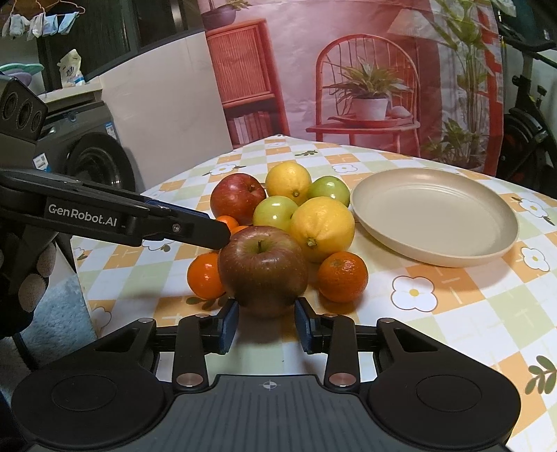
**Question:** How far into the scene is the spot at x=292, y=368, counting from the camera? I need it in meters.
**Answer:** Approximately 0.151 meters.

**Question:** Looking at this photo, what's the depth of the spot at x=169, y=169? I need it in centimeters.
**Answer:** Approximately 127.7 centimeters.

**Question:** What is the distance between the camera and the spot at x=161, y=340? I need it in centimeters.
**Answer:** Approximately 8.7 centimeters.

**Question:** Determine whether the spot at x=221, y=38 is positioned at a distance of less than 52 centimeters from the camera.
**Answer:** No.

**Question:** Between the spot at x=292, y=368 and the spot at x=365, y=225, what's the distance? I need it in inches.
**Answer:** Approximately 5.6 inches.

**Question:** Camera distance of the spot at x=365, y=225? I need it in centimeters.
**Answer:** Approximately 22.5 centimeters.

